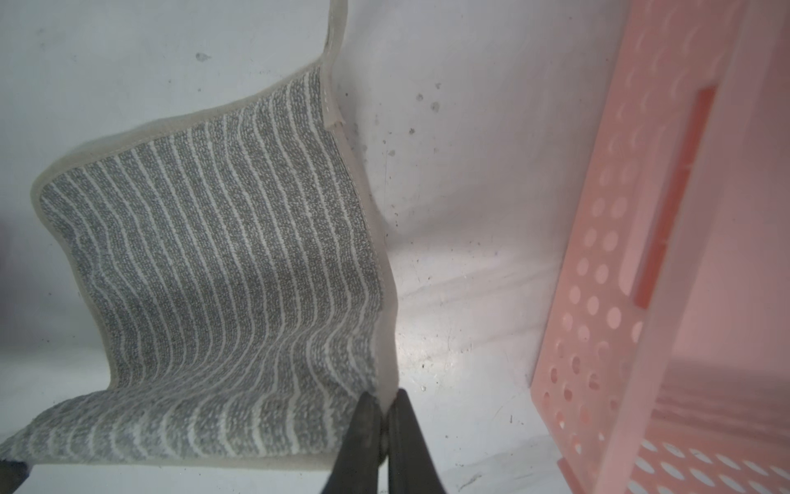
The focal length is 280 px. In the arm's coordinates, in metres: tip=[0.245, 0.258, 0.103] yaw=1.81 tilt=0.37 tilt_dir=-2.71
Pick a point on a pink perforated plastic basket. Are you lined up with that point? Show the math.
Pink perforated plastic basket: pixel (698, 433)
Going straight down, the gripper lands at: (399, 315)
Error right in the image ~ 0.181 m
Error up in the image ~ -0.060 m
Image right, in the arm's axes = (cos(yaw), sin(yaw)) = (cos(1.81), sin(1.81)) = (-0.237, 0.972)
Image up, in the arm's axes = (-sin(yaw), cos(yaw)) = (-0.972, -0.237)
Move = error right * image right + error up * image up = 0.181 * (-0.237, 0.972) + (-0.060) * (-0.972, -0.237) = (0.015, 0.190) m
Goal = tip + move = (0.245, 0.258) + (0.015, 0.190) = (0.260, 0.448) m
Length of the move = sqrt(0.015**2 + 0.190**2) = 0.191 m
Lined up (within 0.02 m)? 0.191 >= 0.02, so no
